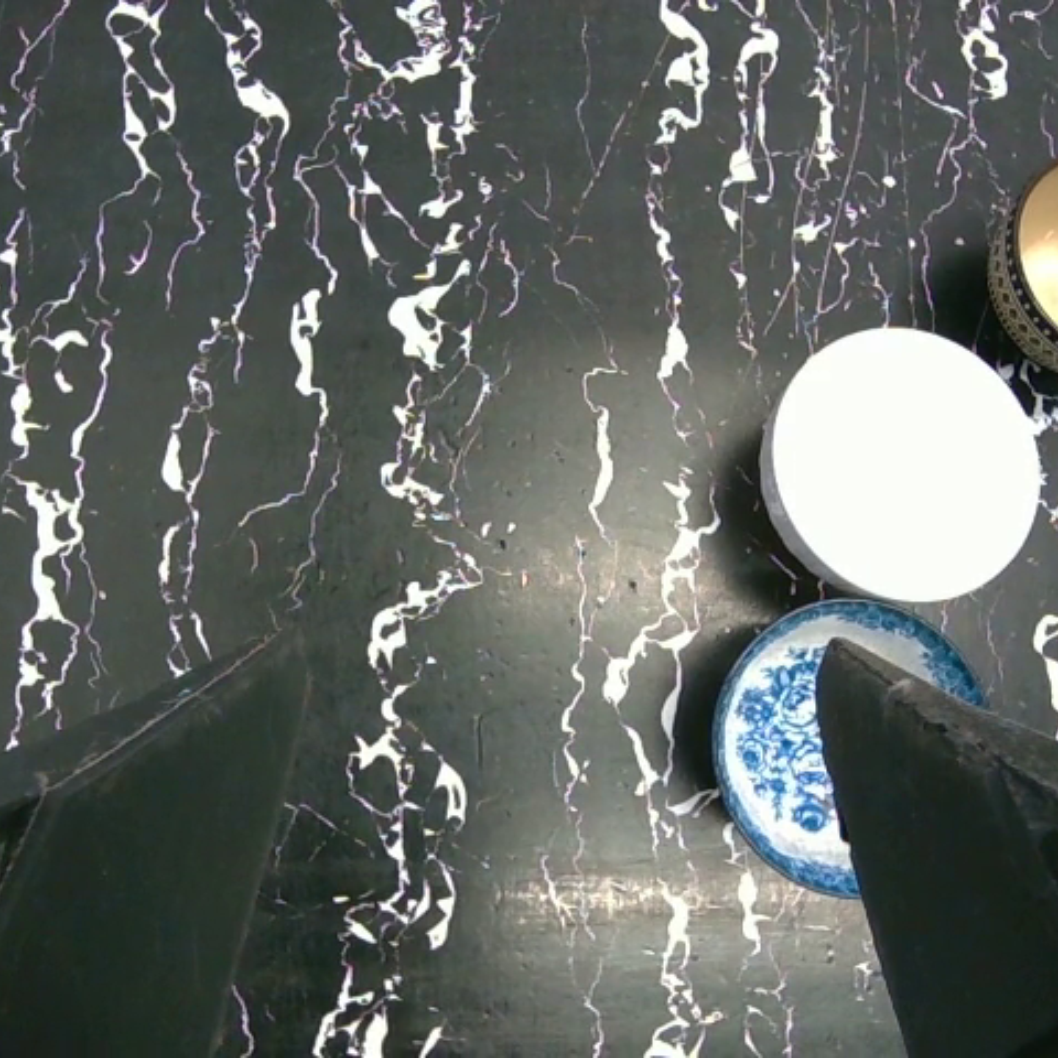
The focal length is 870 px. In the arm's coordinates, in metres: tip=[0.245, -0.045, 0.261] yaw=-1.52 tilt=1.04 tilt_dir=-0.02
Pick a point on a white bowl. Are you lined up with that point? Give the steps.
White bowl: pixel (900, 457)
Where the gripper would land if lowered vertically: (501, 668)
Error right in the picture ≈ 0.162 m
Error up in the picture ≈ 0.086 m
Picture right, in the arm's axes = (cos(yaw), sin(yaw)) = (cos(-1.52), sin(-1.52)) = (0.051, -0.999)
Picture up, in the arm's axes = (-sin(yaw), cos(yaw)) = (0.999, 0.051)
Move = error right × picture right + error up × picture up = 0.162 × (0.051, -0.999) + 0.086 × (0.999, 0.051) = (0.094, -0.157) m
Goal = tip + move = (0.245, -0.045) + (0.094, -0.157) = (0.339, -0.202) m
Length of the move = √(0.094² + (-0.157)²) = 0.183 m
Lined up (within 0.02 m)? 0.183 ≥ 0.02, so no
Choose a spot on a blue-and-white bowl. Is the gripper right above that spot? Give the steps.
Blue-and-white bowl: pixel (776, 792)
Where the gripper would land if lowered vertically: (501, 668)
Error right in the picture ≈ 0.121 m
Error up in the picture ≈ -0.054 m
Picture right, in the arm's axes = (cos(yaw), sin(yaw)) = (cos(-1.52), sin(-1.52)) = (0.051, -0.999)
Picture up, in the arm's axes = (-sin(yaw), cos(yaw)) = (0.999, 0.051)
Move = error right × picture right + error up × picture up = 0.121 × (0.051, -0.999) + (-0.054) × (0.999, 0.051) = (-0.048, -0.124) m
Goal = tip + move = (0.245, -0.045) + (-0.048, -0.124) = (0.197, -0.169) m
Length of the move = √((-0.048)² + (-0.124)²) = 0.133 m
Lined up (within 0.02 m)? 0.133 ≥ 0.02, so no
